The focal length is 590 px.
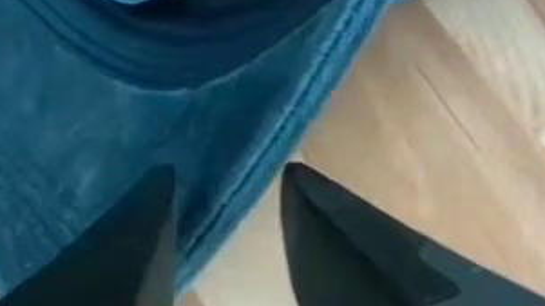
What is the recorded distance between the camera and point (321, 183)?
100 mm

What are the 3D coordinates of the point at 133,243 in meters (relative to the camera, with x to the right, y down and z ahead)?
(-0.017, 0.011, 0.073)

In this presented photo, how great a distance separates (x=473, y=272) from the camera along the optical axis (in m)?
0.073

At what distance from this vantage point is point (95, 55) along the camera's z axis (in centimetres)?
15.6

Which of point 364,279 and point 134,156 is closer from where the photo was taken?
point 364,279

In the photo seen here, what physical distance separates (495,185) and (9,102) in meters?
0.128

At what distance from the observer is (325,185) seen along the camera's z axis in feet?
0.326

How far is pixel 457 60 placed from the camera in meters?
0.135

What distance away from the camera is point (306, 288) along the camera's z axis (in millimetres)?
100

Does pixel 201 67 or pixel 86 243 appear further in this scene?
pixel 201 67

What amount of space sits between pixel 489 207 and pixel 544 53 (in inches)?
1.34

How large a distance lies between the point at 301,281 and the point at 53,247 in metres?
0.088

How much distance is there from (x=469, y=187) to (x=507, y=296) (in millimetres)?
68

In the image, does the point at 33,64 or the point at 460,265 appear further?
the point at 33,64

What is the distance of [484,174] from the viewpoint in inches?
5.25

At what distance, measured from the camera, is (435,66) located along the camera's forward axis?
0.448 ft

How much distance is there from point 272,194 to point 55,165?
63 mm

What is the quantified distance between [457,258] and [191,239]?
71mm

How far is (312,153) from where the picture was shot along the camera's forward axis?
0.475 ft

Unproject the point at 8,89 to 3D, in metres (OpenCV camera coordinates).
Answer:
(-0.077, -0.018, 0.162)

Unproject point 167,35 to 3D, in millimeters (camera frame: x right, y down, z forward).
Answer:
(-28, -31, 150)
